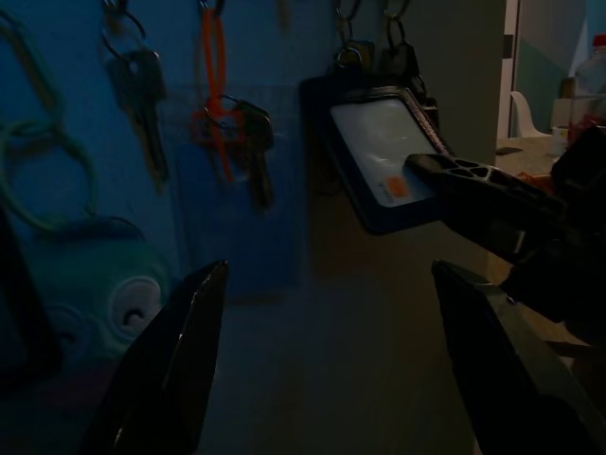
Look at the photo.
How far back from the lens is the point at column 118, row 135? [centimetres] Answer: roughly 16.9 cm
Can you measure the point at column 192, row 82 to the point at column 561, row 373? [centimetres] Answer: roughly 18.1 cm
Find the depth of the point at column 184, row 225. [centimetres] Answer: roughly 19.6 cm
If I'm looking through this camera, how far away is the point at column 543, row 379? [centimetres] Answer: roughly 6.4 cm
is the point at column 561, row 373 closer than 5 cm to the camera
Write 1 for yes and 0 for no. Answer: 0
